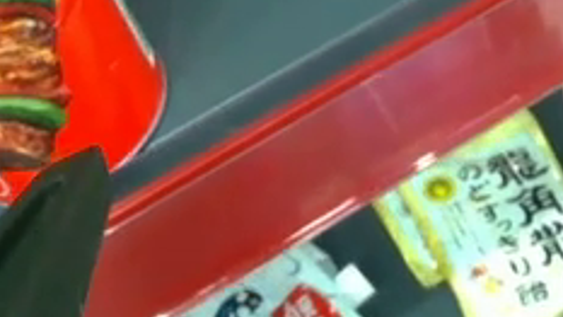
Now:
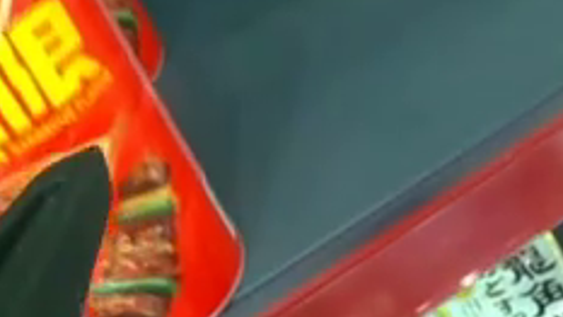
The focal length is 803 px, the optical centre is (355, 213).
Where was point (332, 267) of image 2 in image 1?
[278, 111]
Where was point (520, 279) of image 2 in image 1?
[507, 184]
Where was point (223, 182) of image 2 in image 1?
[146, 4]
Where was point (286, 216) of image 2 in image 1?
[223, 46]
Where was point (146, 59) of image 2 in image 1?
out of view
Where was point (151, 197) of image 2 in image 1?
out of view
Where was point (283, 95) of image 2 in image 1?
out of view
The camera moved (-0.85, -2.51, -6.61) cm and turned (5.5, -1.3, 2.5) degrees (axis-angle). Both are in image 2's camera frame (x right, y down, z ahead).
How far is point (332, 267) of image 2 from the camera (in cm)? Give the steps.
Match in image 1: (278, 111)
Lens distortion: small
Corrected for the turn = (278, 111) rotated by (-5.5, 1.3, -2.5) degrees = (294, 192)
Disparity in y = 192 - 267 = -75 px
Pixels from centre = 192 - 213 = -21 px
Depth = (focal length * move down - pixels from centre * move ahead) / disparity = (803 * (-2.51) - (-21) * (-6.61)) / (-75) = (-2015.53 - 138.81) / (-75) = -2154.34 / (-75) = 28.7 cm
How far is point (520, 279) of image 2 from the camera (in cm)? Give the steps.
Match in image 1: (507, 184)
Lens distortion: small
Corrected for the turn = (507, 184) rotated by (-5.5, 1.3, -2.5) degrees = (526, 254)
Disparity in y = 254 - 279 = -25 px
Pixels from centre = 254 - 213 = 41 px
Depth = (focal length * move down - pixels from centre * move ahead) / disparity = (803 * (-2.51) - 41 * (-6.61)) / (-25) = (-2015.53 - (-271.01)) / (-25) = -1744.52 / (-25) = 69.8 cm
